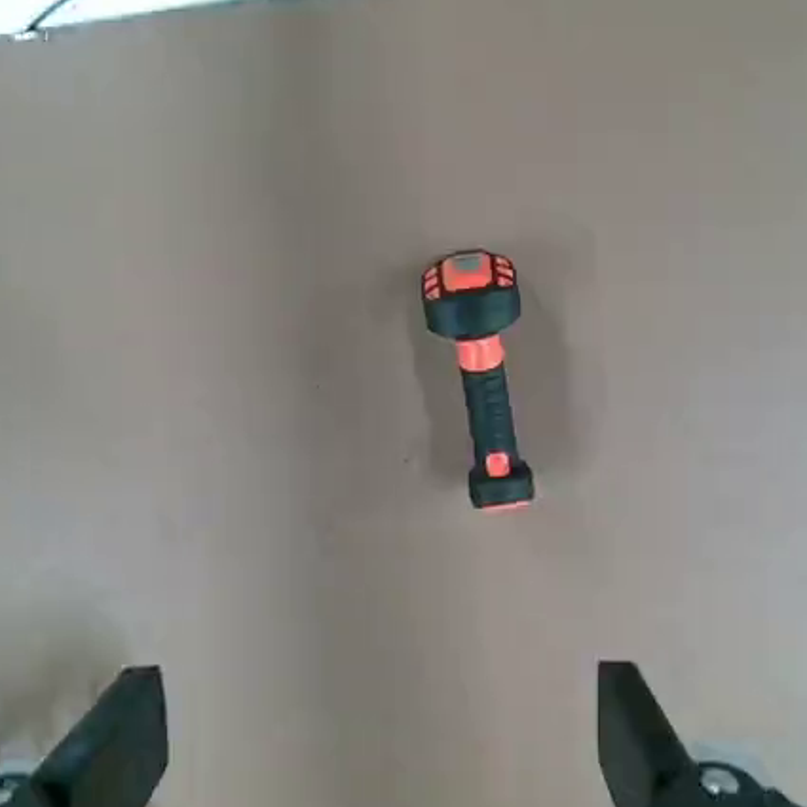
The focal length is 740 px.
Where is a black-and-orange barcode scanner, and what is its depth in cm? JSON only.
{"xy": [469, 287], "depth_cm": 51.2}
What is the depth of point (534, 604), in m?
0.600
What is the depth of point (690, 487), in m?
0.583
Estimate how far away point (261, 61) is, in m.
0.580
